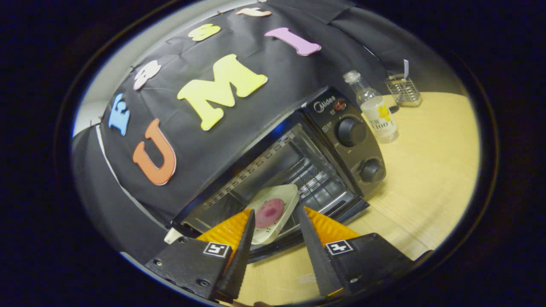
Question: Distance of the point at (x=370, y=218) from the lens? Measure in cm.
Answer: It's about 15.1 cm away.

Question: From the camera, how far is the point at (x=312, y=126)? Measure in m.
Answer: Estimated at 0.144 m.

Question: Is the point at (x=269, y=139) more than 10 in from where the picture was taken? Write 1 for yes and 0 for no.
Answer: 0

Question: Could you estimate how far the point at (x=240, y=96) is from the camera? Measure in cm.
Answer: The point at (x=240, y=96) sits about 48.0 cm away.

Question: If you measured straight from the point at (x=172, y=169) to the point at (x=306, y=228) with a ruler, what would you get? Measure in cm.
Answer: roughly 64.0 cm

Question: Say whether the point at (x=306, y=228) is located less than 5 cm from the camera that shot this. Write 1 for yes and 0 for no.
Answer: 0

